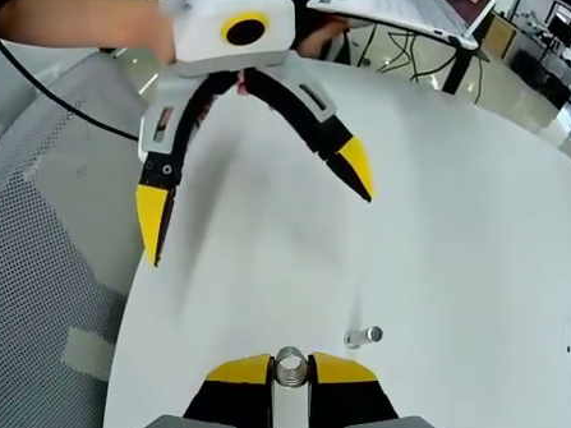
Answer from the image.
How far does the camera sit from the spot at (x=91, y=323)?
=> 0.198m
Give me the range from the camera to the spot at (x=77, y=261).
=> 0.196m
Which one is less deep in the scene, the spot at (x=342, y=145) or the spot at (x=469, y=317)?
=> the spot at (x=342, y=145)
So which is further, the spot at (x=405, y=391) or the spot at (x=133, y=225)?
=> the spot at (x=133, y=225)
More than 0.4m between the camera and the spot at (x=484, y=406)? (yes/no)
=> no
